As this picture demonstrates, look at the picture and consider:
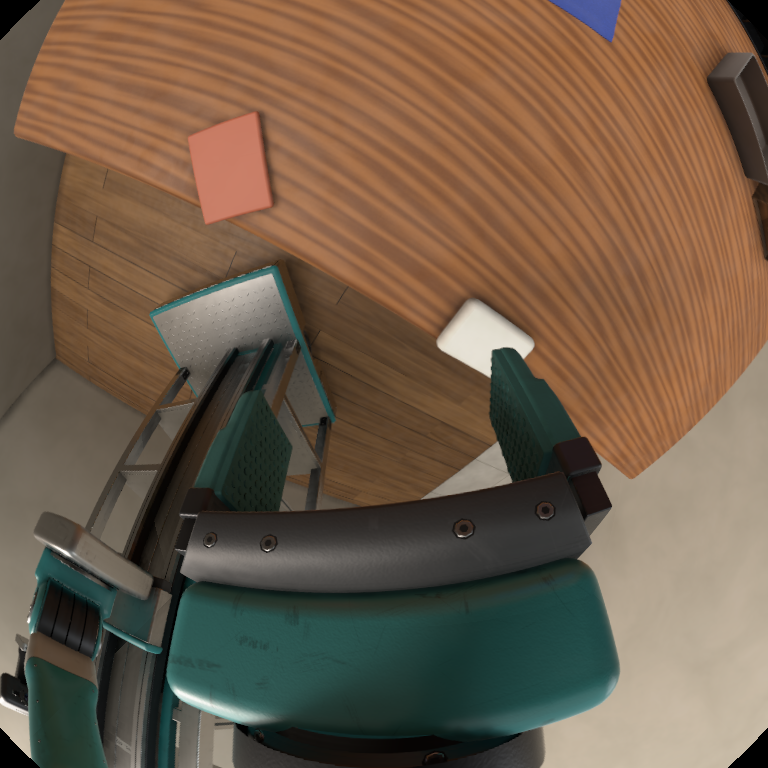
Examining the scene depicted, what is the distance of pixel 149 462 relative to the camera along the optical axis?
1.243 m

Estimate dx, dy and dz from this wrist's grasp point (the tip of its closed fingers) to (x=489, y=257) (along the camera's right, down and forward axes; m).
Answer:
(0.094, -0.119, 0.114)

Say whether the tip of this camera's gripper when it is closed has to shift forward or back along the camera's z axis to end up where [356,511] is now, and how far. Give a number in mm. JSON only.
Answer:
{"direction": "back", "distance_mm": 66}

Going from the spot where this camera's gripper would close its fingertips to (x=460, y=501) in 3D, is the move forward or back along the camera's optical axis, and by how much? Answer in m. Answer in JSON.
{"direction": "back", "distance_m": 0.069}

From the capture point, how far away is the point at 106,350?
111.7 cm

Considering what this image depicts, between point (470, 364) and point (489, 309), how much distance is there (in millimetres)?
59

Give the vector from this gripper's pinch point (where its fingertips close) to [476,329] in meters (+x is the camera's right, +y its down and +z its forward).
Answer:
(0.086, -0.058, 0.139)

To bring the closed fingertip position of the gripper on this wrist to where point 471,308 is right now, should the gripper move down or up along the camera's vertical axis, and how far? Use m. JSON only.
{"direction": "up", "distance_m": 0.075}

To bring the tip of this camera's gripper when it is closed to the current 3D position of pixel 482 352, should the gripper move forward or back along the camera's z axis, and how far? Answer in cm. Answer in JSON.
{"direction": "forward", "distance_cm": 15.4}

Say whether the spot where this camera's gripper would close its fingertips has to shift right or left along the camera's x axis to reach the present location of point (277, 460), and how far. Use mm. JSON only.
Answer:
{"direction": "left", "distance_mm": 45}

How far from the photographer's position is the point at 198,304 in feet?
2.894

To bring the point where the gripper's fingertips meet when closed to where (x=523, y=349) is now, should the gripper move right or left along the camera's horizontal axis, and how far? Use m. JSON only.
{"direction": "right", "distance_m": 0.139}

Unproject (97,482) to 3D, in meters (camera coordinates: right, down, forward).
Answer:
(-1.366, 0.470, 0.978)

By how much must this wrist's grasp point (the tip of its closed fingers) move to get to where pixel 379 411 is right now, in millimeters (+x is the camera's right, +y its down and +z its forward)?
(-18, 114, 1251)

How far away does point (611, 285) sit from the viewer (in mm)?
254

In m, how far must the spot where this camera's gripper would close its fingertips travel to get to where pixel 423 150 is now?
0.199

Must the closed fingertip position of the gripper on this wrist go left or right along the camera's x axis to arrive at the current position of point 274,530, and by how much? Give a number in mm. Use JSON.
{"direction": "left", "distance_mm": 24}

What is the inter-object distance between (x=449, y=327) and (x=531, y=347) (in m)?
0.088

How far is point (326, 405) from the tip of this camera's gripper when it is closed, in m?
1.062

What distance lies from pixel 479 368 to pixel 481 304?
0.068 meters
